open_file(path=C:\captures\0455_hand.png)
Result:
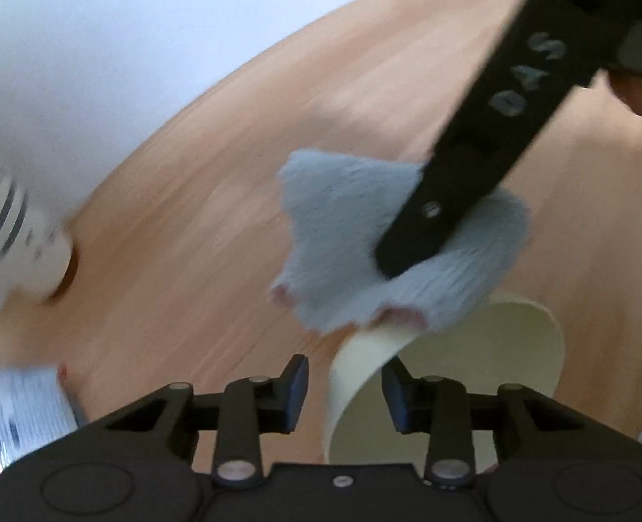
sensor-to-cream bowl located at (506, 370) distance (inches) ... 6.0
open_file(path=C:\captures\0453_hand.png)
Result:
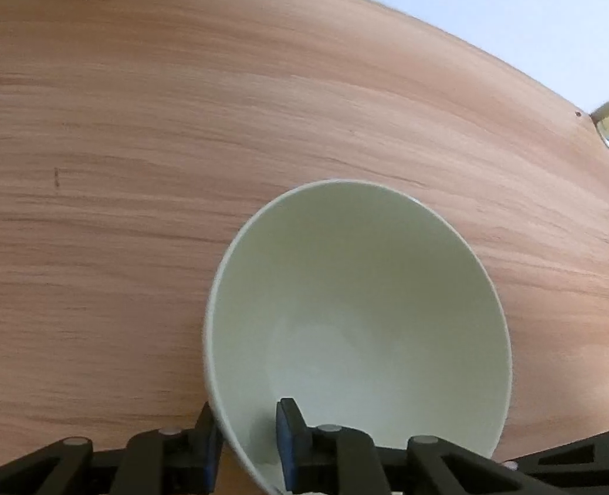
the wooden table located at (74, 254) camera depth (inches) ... 6.5
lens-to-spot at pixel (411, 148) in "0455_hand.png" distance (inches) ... 11.1
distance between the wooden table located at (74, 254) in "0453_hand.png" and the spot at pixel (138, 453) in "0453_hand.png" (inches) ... 4.5
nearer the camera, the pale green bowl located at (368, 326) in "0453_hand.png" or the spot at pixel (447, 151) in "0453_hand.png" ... pale green bowl located at (368, 326) in "0453_hand.png"
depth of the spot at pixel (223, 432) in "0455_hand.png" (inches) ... 2.8
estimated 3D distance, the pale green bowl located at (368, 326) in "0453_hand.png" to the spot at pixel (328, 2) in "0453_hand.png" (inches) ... 10.4
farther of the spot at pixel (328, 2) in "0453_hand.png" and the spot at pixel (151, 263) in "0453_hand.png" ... spot at pixel (328, 2) in "0453_hand.png"
